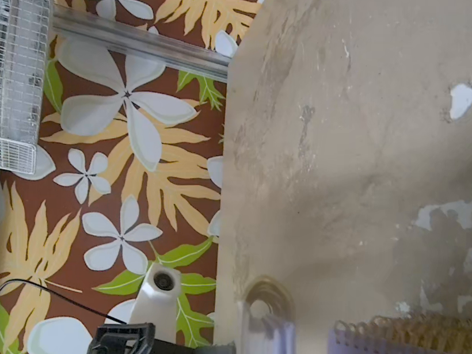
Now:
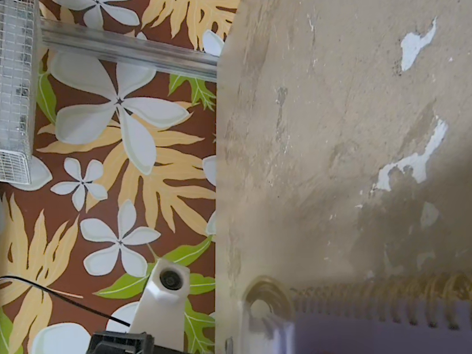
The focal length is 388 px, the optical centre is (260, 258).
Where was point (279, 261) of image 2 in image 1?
[296, 276]
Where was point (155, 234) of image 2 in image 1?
[157, 232]
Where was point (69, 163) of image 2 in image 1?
[73, 154]
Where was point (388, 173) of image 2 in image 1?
[430, 213]
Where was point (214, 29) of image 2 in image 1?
[228, 30]
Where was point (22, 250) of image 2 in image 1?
[22, 240]
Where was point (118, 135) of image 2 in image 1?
[124, 129]
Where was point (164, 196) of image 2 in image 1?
[167, 194]
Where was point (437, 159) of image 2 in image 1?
out of view
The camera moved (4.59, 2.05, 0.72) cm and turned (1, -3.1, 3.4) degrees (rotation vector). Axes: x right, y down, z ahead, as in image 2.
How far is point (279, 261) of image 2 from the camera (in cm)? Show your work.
Same point in image 1: (296, 276)
Lens distortion: small
Corrected for the turn = (296, 276) rotated by (-1, 3.1, -3.4) degrees = (319, 280)
Shift in x = 319 - 279 = 40 px
Pixels from centre = 319 - 260 = 59 px
Depth = (focal length * move right - pixels from centre * move ahead) / shift = (388 * 4.59 - 59 * 0.72) / 40 = (1780.92 - 42.48) / 40 = 1738.44 / 40 = 43.5 cm
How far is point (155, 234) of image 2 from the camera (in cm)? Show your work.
Same point in image 1: (157, 232)
Lens distortion: small
Corrected for the turn = (157, 232) rotated by (-1, 3.1, -3.4) degrees = (178, 245)
Shift in x = 178 - 155 = 23 px
Pixels from centre = 178 - 260 = -82 px
Depth = (focal length * move right - pixels from centre * move ahead) / shift = (388 * 4.59 - (-82) * 0.72) / 23 = (1780.92 - (-59.04)) / 23 = 1839.96 / 23 = 80.0 cm
